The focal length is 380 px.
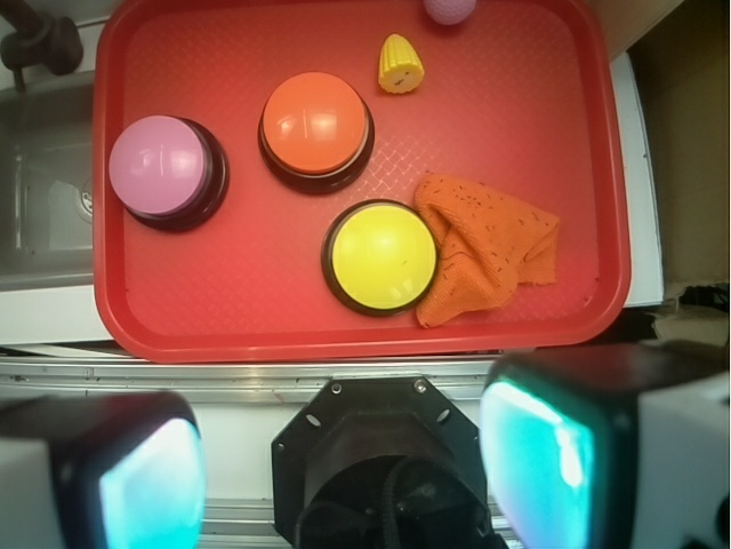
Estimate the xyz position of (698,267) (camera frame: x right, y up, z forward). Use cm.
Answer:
(27.4, 1.0, 26.9)

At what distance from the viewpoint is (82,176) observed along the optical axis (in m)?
0.290

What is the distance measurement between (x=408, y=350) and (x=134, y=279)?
215mm

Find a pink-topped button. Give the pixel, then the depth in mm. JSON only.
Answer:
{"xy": [161, 166], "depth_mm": 260}

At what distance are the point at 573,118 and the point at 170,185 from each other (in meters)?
0.319

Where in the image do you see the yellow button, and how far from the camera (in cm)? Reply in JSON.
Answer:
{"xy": [383, 257], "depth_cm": 25.7}

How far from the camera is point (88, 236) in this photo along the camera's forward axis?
11.38 inches

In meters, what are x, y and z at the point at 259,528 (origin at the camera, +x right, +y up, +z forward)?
(-0.068, -0.193, 0.282)

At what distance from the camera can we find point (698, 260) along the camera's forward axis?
269mm

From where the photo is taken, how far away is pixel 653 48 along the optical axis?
0.290 m

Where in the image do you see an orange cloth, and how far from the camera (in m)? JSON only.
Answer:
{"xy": [486, 245], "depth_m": 0.252}

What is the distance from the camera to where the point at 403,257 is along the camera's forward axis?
0.257 meters

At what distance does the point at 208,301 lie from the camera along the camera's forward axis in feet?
0.935

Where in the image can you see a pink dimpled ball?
(448,10)

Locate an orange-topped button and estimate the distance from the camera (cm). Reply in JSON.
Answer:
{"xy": [316, 121], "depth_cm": 25.9}

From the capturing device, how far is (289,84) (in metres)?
0.260

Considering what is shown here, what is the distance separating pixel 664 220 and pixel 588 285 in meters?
0.092

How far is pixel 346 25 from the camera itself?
0.961ft

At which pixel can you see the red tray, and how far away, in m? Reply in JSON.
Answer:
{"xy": [537, 137], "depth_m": 0.294}

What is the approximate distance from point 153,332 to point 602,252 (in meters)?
0.356
